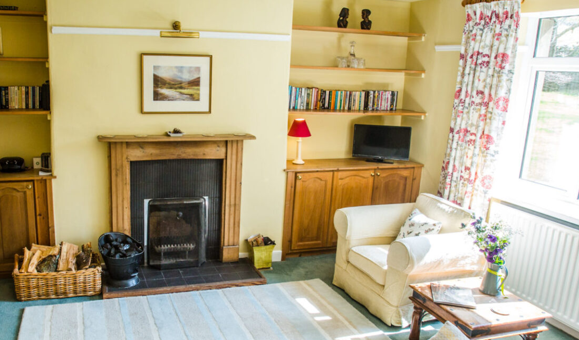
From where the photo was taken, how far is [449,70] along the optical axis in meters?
4.95

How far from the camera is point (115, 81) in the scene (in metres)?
4.06

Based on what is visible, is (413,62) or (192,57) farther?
(413,62)

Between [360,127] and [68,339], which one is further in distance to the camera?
[360,127]

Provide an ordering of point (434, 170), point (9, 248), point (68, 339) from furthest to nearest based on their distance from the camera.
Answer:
1. point (434, 170)
2. point (9, 248)
3. point (68, 339)

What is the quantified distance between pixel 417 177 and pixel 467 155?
0.79 metres

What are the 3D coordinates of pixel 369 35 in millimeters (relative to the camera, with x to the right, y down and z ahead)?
(779, -1356, 5330)

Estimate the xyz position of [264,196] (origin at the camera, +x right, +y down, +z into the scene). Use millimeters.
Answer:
(-241, 246, 4727)

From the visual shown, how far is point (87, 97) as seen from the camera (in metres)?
4.00

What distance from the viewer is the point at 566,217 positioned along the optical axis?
3.91 m

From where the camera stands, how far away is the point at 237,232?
4.63 m

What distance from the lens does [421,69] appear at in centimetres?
533

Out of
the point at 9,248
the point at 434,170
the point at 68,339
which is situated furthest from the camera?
the point at 434,170

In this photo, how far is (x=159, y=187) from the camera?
14.1ft

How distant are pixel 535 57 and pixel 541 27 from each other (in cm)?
24

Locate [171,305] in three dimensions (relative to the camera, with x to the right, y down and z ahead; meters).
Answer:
(-0.91, 1.04, 3.75)

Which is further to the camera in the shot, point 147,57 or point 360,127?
point 360,127

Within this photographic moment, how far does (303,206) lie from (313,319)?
4.45 ft

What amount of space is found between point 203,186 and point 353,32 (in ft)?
6.80

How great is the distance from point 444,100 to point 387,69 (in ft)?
2.01

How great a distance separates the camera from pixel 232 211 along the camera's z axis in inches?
180

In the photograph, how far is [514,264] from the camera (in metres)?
4.24

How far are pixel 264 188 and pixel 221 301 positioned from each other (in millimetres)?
1217
